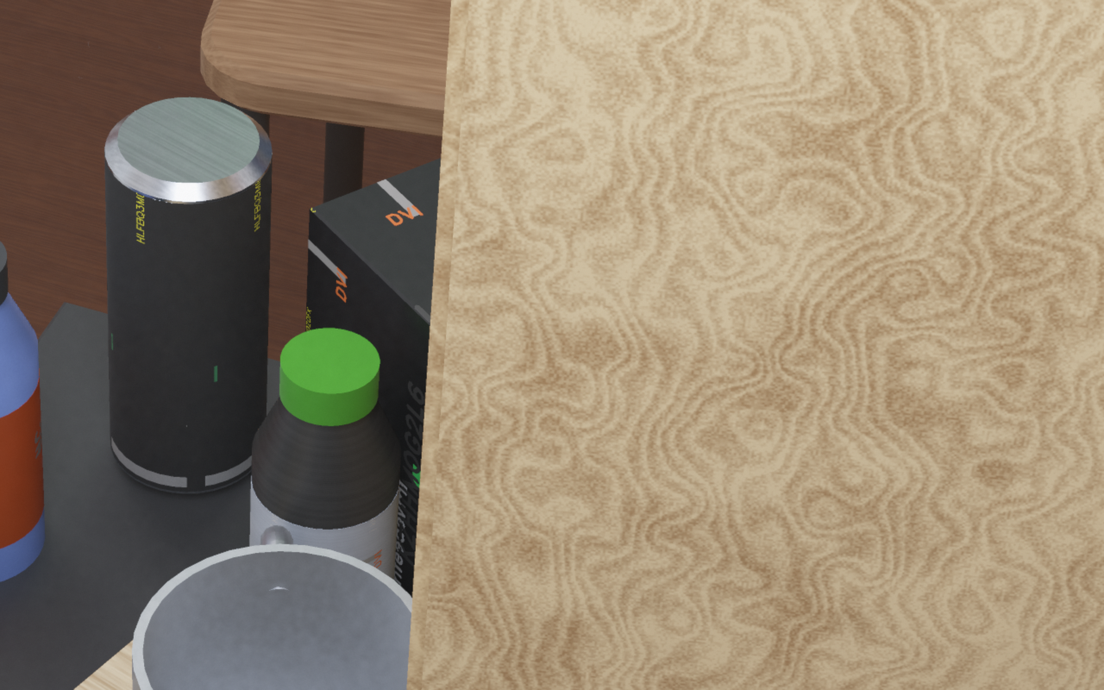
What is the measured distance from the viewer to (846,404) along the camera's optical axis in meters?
0.659

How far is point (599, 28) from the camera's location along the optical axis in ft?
1.981

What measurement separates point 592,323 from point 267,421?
1.209ft

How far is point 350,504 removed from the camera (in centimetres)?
99.9

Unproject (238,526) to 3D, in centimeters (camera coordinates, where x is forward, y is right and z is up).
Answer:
(110.4, -10.5, -6.1)

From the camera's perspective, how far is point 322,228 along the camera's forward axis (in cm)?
102.1

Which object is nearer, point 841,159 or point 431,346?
point 841,159

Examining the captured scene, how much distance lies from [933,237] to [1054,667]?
121 millimetres

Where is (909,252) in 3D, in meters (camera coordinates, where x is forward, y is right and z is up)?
(0.633, 0.069, 0.018)

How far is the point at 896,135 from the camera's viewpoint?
2.018 ft

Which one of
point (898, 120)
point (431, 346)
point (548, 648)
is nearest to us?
point (898, 120)

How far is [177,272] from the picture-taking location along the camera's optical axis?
1.045 m

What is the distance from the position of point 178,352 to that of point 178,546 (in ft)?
0.232

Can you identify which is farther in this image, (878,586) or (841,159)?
(878,586)

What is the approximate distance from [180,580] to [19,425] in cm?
12.1

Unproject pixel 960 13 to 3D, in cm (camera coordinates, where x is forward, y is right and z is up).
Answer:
(59.6, 7.4, 6.0)

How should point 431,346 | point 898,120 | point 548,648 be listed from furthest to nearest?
point 548,648, point 431,346, point 898,120

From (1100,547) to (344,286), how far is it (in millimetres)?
391

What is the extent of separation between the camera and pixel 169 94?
2.578 m

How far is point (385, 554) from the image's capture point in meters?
1.027

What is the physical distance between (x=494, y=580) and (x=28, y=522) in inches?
15.90

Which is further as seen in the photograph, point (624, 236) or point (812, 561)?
point (812, 561)

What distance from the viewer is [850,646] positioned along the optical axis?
0.704 meters
